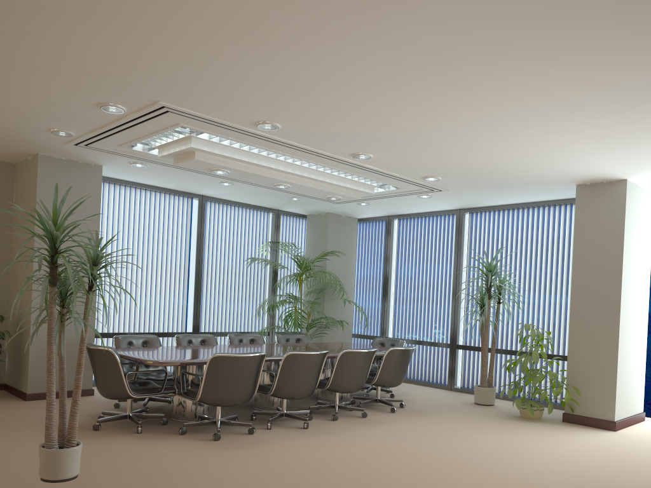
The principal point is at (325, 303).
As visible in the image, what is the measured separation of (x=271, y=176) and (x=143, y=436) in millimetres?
3311

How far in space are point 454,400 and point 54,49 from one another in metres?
6.74

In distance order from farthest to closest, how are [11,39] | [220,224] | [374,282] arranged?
[374,282] → [220,224] → [11,39]

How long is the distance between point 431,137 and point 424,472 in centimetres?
313

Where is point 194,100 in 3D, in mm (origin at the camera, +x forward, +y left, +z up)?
(4720, 1100, 1715)

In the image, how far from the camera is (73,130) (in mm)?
5809

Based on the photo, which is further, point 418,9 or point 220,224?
point 220,224

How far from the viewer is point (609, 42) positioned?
3369mm

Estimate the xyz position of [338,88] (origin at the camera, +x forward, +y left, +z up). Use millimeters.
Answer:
(4301, -100, 1655)

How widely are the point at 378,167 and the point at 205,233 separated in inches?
149

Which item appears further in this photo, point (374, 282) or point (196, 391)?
point (374, 282)

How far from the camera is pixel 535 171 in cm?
660

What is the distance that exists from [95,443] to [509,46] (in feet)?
15.2

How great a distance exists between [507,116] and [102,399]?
226 inches

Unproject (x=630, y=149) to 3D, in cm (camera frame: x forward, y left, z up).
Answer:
(553, -301, 152)

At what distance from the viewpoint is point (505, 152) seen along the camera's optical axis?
5.83 meters

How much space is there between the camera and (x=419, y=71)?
12.9 ft

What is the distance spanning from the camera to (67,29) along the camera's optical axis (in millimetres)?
3546

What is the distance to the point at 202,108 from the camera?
194 inches

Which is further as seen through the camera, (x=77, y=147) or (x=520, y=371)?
(x=520, y=371)

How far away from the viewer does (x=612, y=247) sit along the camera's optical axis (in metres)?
6.84

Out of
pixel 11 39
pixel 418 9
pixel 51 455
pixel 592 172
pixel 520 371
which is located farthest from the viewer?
pixel 520 371

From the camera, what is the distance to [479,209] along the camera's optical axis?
29.8 ft
